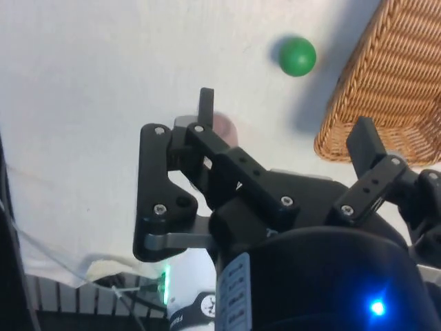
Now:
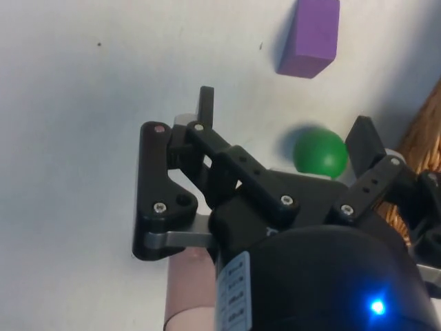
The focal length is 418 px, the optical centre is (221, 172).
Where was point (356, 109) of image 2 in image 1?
[323, 23]
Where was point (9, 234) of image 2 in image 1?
[76, 118]
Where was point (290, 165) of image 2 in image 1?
[277, 68]
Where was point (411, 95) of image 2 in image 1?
[361, 13]
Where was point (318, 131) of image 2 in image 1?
[295, 39]
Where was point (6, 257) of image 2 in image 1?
[73, 137]
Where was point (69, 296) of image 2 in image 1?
[116, 171]
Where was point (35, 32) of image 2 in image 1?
out of view
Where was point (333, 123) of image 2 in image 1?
[307, 34]
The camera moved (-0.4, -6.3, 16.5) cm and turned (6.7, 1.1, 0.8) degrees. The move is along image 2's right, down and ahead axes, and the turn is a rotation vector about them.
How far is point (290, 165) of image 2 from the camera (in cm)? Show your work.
In image 1: (277, 68)
Lens distortion: small
Without the rotation = (277, 68) rotated by (-6.7, -1.1, -0.8) degrees = (267, 118)
Parallax in y = 118 - 165 = -47 px
Pixels from centre = 118 - 172 = -54 px
Depth = (focal length * move down - pixels from centre * move ahead) / parallax = (418 * (-6.3) - (-54) * 16.5) / (-47) = (-2633.4 - (-891)) / (-47) = -1742.4 / (-47) = 37.1 cm
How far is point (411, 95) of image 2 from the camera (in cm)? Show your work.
In image 1: (361, 13)
Lens distortion: small
Without the rotation = (361, 13) rotated by (-6.7, -1.1, -0.8) degrees = (345, 66)
Parallax in x = 345 - 411 = -66 px
Pixels from centre = 345 - 221 = 124 px
Depth = (focal length * move right - pixels from centre * move ahead) / parallax = (418 * (-0.4) - 124 * 16.5) / (-66) = (-167.2 - 2046) / (-66) = -2213.2 / (-66) = 33.5 cm
